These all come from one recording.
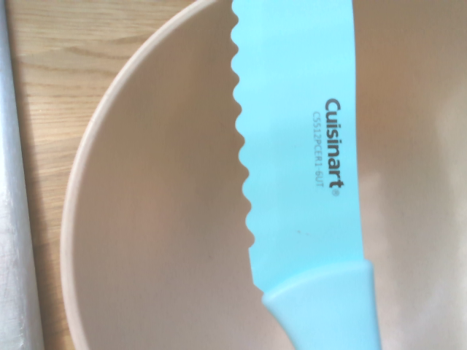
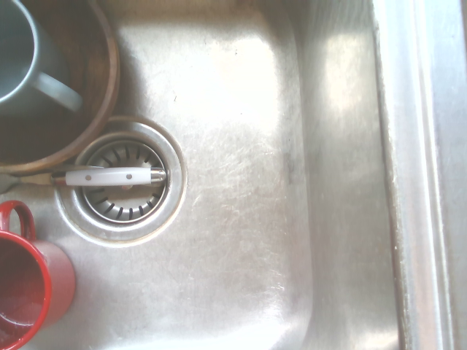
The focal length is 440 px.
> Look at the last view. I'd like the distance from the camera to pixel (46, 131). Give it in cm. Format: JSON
{"estimate_cm": 36.6}
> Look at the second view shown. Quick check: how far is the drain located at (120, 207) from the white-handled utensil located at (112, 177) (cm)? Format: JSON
{"estimate_cm": 3.0}
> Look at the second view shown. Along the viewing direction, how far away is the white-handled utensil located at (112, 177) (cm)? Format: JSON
{"estimate_cm": 36.2}
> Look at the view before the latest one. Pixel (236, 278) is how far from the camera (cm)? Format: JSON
{"estimate_cm": 21.0}
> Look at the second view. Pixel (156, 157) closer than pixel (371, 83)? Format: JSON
{"estimate": false}
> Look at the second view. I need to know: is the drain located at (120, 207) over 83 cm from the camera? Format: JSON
{"estimate": false}
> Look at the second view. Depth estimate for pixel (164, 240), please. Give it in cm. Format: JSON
{"estimate_cm": 36.9}
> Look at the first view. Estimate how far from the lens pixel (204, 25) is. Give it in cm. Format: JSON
{"estimate_cm": 15.0}
